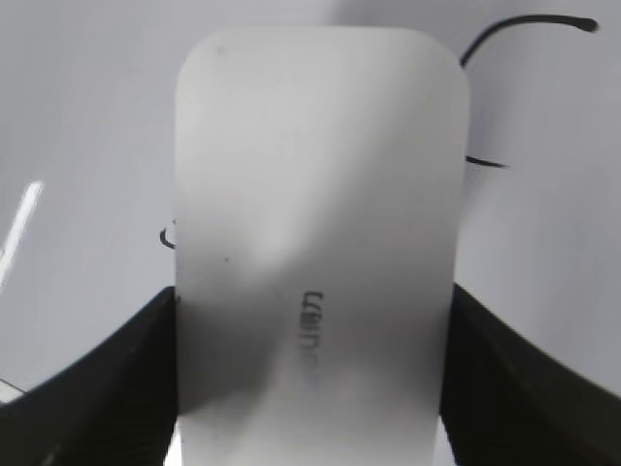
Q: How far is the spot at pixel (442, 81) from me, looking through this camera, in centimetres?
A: 10
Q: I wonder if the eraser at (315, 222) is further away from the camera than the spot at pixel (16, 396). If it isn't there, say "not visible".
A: no
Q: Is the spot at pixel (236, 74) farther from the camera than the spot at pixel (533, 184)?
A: no
